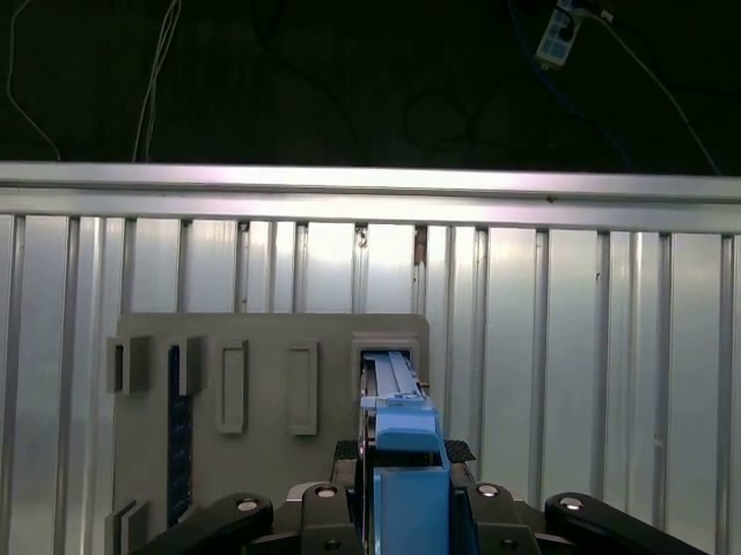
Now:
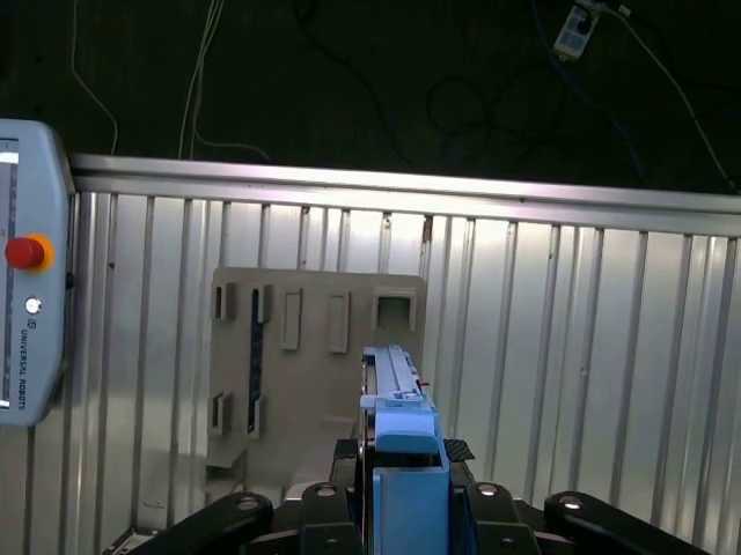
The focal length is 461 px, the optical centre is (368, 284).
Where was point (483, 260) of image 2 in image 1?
[502, 288]
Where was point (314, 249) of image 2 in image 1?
[258, 281]
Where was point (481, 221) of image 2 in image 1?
[496, 230]
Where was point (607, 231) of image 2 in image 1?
[675, 237]
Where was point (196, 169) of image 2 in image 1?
[85, 174]
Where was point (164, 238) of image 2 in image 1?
[41, 276]
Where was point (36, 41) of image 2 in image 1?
out of view
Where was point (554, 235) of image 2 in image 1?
[600, 246]
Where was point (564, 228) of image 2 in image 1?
[615, 235]
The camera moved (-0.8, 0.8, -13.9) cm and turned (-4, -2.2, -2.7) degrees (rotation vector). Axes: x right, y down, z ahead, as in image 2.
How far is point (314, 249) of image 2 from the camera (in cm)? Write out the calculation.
Match in image 1: (258, 281)
Lens distortion: small
Corrected for the turn = (258, 281) rotated by (4, 2.2, 2.7) degrees = (277, 244)
Disparity in x = 277 − 314 = -37 px
Pixels from centre = 277 − 368 = -91 px
Depth = (focal length × move right − pixels from centre × move ahead) / disparity = (461 × (-0.8) − (-91) × (-13.9)) / (-37) = (-368.8 − 1264.9) / (-37) = -1633.7 / (-37) = 44.2 cm
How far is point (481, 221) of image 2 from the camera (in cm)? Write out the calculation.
Match in image 1: (496, 230)
Lens distortion: small
Corrected for the turn = (496, 230) rotated by (4, 2.2, 2.7) degrees = (520, 203)
Disparity in x = 520 − 481 = 39 px
Pixels from centre = 520 − 368 = 152 px
Depth = (focal length × move right − pixels from centre × move ahead) / disparity = (461 × (-0.8) − 152 × (-13.9)) / 39 = (-368.8 − (-2112.8)) / 39 = 1744 / 39 = 44.7 cm
